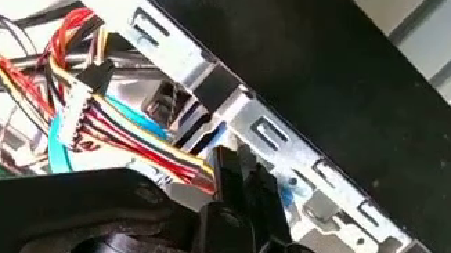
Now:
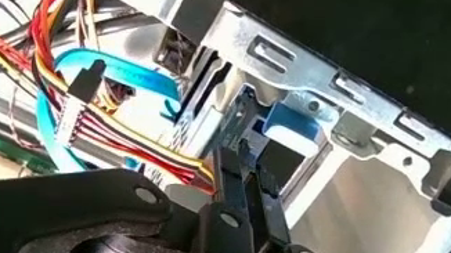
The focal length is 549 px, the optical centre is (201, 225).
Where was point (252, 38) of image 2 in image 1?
[257, 117]
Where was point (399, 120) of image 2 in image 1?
[361, 207]
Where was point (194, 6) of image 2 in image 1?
[215, 82]
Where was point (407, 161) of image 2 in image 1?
[360, 241]
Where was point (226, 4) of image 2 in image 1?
[241, 86]
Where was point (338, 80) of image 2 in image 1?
[319, 165]
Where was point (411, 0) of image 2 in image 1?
[388, 114]
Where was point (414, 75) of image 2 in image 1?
[380, 172]
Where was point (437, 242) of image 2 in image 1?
out of view
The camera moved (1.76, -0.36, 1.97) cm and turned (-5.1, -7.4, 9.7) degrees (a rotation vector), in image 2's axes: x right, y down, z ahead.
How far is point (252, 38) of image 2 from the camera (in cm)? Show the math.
In image 1: (257, 117)
Lens distortion: small
With the camera's turn undone = (257, 117) rotated by (5.1, 7.4, -9.7) degrees = (308, 48)
Disparity in x = 308 - 252 = 56 px
Pixels from centre = 308 - 201 = 107 px
Depth = (focal length * move right - pixels from centre * move ahead) / disparity = (549 * 1.76 - 107 * 1.97) / 56 = (966.24 - 210.79) / 56 = 755.45 / 56 = 13.5 cm
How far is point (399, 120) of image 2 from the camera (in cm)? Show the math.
In image 1: (361, 207)
Lens distortion: small
With the camera's turn undone = (361, 207) rotated by (5.1, 7.4, -9.7) degrees = (433, 121)
Disparity in x = 433 - 399 = 34 px
Pixels from centre = 433 - 201 = 232 px
Depth = (focal length * move right - pixels from centre * move ahead) / disparity = (549 * 1.76 - 232 * 1.97) / 34 = (966.24 - 457.04) / 34 = 509.2 / 34 = 15.0 cm
